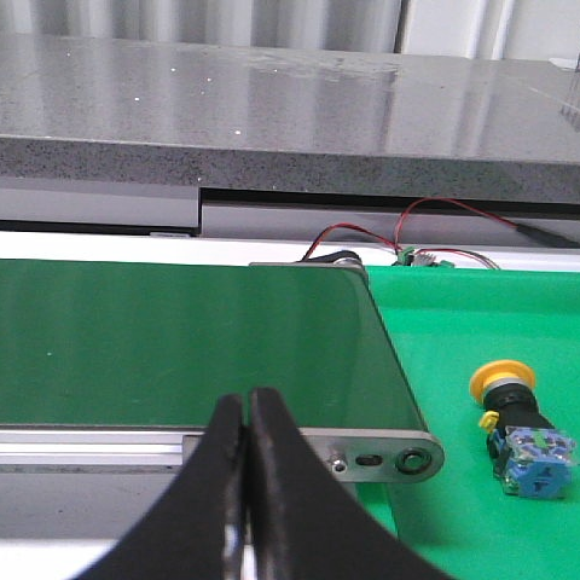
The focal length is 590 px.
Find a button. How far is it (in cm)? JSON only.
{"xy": [520, 424], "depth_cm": 32.2}
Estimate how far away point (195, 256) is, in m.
0.535
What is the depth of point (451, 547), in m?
0.287
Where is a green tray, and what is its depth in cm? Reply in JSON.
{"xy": [538, 313], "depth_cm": 47.1}
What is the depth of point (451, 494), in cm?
31.5
